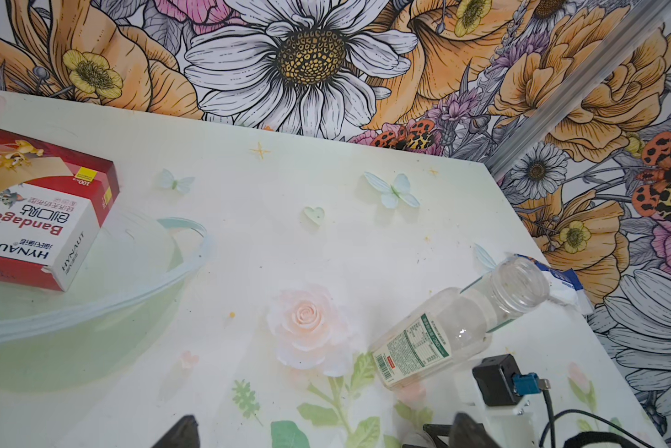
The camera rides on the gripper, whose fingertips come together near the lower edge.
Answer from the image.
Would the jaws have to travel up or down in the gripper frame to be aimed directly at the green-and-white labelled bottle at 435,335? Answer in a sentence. It's down.
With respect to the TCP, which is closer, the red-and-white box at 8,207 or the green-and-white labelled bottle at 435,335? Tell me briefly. The nearer one: the green-and-white labelled bottle.
